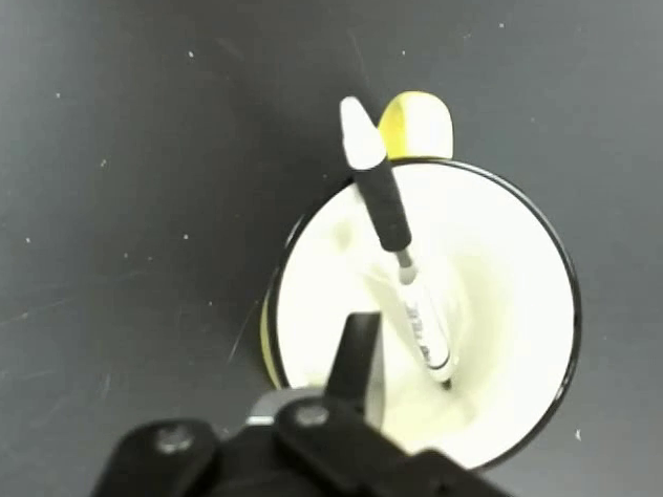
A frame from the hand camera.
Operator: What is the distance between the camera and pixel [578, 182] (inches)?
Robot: 13.1 in
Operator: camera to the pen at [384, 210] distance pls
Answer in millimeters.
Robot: 219 mm
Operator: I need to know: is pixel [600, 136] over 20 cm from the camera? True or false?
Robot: true
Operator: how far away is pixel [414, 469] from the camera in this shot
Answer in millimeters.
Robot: 95 mm
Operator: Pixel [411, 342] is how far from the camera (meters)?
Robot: 0.221 m
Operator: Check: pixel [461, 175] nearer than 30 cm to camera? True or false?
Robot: true
